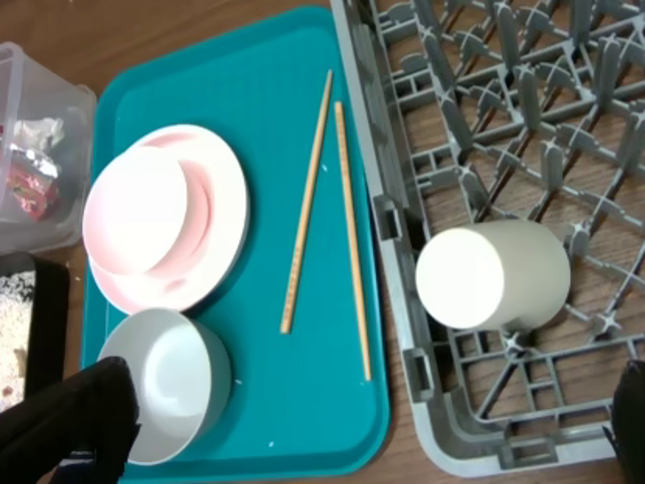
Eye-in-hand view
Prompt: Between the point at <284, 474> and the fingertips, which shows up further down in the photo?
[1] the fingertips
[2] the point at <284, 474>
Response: 2

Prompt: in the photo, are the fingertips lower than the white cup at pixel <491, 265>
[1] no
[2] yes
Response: 2

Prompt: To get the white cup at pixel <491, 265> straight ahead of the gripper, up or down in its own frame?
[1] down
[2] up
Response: 1

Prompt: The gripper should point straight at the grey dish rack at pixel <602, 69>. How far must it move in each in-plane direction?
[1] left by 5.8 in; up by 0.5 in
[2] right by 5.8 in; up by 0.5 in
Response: 2

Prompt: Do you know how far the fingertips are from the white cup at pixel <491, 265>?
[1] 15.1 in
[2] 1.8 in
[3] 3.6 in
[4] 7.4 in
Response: 4

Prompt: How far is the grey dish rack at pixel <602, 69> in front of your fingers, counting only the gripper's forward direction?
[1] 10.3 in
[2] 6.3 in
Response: 1

